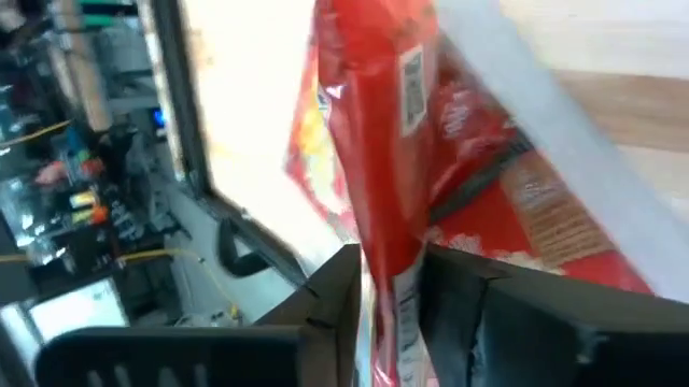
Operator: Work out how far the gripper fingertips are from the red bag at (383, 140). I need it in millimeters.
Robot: About 42mm
